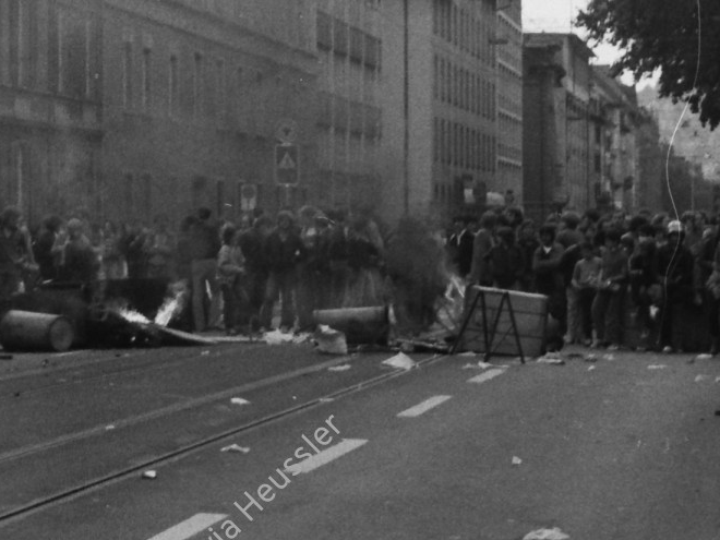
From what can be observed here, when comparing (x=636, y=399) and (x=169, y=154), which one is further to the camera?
(x=169, y=154)

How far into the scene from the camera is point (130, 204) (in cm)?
5937

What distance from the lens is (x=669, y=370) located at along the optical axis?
27.8 metres

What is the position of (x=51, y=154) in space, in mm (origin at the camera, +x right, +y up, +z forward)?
(-6369, 2384, 53065)

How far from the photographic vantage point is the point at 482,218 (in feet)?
119

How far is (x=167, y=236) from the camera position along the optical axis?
1736 inches

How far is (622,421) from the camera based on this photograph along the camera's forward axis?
19.8 meters

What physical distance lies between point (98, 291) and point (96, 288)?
288 mm

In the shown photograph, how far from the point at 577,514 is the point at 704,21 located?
156 ft

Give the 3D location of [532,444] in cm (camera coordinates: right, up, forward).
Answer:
(115, -116, 1741)

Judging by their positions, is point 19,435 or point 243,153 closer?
point 19,435

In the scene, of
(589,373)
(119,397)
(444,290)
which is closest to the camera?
(119,397)

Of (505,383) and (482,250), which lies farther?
(482,250)

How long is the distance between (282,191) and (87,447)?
50963mm

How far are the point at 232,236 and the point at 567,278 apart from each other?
553 cm

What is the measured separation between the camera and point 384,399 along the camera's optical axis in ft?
71.9

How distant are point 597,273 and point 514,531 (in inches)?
818

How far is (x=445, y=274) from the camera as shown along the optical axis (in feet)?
111

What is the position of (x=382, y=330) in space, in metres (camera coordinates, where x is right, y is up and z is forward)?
(0.27, -0.73, 31.49)

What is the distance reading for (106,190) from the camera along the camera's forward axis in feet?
191

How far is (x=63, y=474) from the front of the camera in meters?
14.6

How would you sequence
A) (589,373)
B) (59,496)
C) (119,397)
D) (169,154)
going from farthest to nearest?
(169,154)
(589,373)
(119,397)
(59,496)

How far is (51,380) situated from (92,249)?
1070 cm
